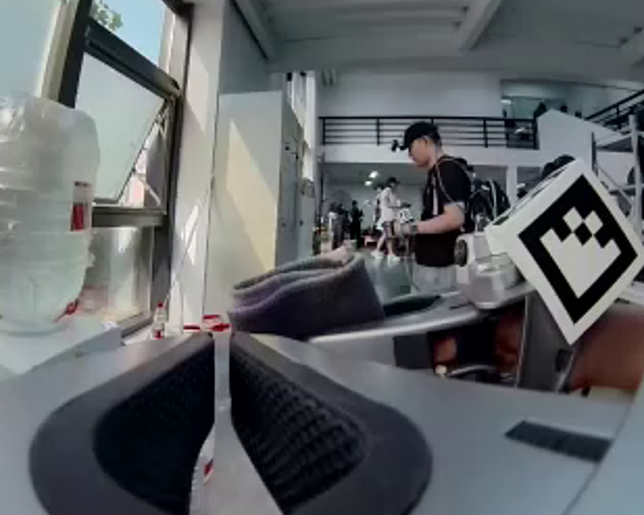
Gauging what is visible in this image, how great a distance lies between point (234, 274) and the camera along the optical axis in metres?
1.827

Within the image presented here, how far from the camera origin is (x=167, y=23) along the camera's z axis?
155.5 centimetres

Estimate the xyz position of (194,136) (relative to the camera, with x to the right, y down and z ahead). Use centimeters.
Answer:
(-76.0, -73.3, 172.0)

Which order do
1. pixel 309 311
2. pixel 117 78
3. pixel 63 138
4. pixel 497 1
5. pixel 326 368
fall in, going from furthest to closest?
pixel 497 1, pixel 117 78, pixel 63 138, pixel 309 311, pixel 326 368

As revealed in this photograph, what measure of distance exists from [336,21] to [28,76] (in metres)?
2.589

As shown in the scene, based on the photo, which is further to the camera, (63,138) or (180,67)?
(180,67)

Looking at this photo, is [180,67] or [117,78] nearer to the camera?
[117,78]

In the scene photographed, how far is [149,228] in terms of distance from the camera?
1781 mm

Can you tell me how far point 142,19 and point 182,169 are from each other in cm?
99.9

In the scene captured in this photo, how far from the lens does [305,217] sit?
2.560 metres

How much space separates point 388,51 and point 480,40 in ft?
3.014

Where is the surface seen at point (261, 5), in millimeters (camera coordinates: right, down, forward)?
(-379, -2049, 2036)

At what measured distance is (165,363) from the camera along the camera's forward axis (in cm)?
8.3

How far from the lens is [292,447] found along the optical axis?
8.6 centimetres

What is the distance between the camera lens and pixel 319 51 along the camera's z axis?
269.6cm

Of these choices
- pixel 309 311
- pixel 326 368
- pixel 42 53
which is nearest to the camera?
pixel 326 368

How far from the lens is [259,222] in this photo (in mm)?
1772

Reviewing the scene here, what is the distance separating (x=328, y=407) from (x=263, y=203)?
1743 mm

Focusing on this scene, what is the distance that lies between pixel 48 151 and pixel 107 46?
1075mm

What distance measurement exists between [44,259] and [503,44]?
3722 mm

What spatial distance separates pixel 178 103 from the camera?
1675 millimetres

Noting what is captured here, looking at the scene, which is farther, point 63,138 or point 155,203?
point 155,203

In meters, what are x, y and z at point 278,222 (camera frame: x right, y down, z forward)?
(-0.243, -0.197, 1.794)
